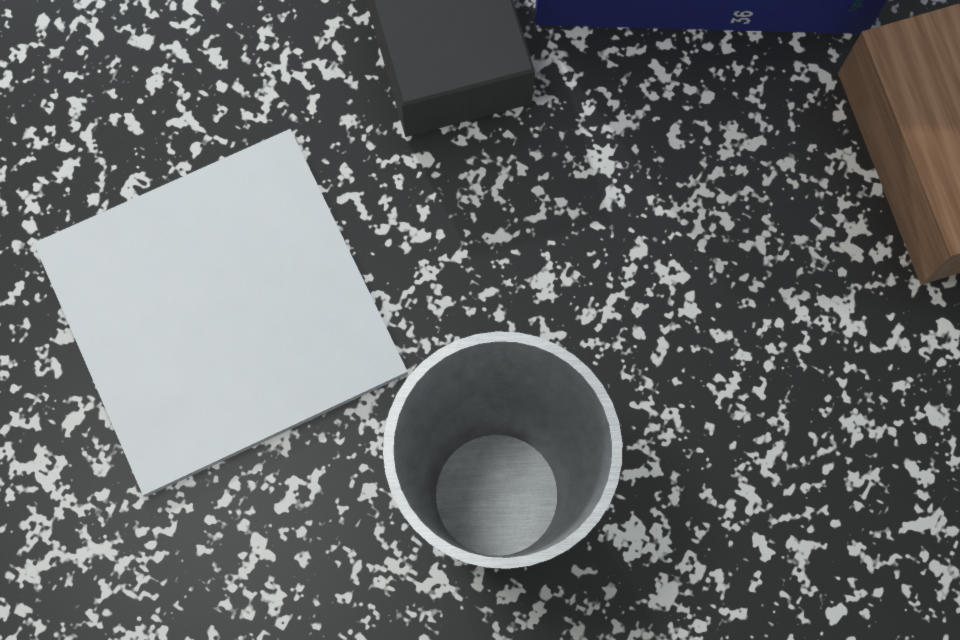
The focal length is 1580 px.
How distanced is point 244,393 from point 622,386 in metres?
0.136

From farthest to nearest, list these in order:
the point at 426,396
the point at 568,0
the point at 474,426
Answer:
1. the point at 568,0
2. the point at 474,426
3. the point at 426,396

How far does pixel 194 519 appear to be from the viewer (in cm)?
55.9

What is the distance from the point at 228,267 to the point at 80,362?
63 mm

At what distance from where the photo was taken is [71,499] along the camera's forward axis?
561mm

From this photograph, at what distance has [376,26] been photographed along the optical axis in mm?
585

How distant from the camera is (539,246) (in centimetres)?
58.5

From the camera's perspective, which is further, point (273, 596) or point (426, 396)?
point (273, 596)

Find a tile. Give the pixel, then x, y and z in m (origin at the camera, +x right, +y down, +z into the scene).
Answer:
(219, 311), at (-0.094, -0.003, 0.573)

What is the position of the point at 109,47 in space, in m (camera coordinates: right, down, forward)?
(-0.141, -0.104, 0.603)

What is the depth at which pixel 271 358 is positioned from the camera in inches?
22.39

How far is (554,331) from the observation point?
577 mm

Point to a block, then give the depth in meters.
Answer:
[914,129], 0.557 meters

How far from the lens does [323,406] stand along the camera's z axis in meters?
0.565

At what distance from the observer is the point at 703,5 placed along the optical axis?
58.5 centimetres

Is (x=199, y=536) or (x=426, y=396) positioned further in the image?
(x=199, y=536)

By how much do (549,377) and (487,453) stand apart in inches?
3.23

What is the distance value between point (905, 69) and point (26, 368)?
33.3 cm

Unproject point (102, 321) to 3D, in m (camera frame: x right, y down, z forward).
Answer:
(-0.136, 0.001, 0.572)
